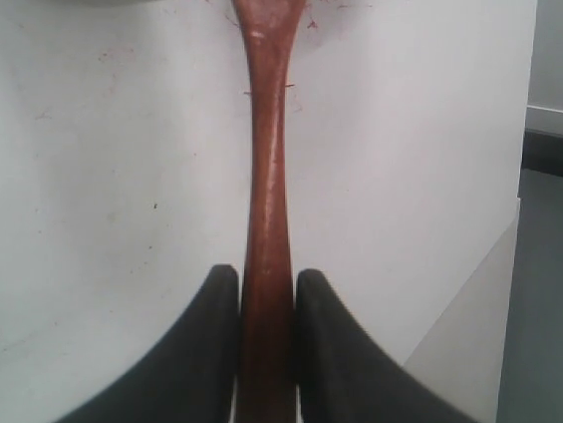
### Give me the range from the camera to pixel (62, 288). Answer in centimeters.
24cm.

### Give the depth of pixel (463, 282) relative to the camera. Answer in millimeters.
674mm.

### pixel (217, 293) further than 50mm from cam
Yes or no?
Yes.

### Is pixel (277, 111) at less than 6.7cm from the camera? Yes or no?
No.

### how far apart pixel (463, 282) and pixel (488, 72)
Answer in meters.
0.28m.

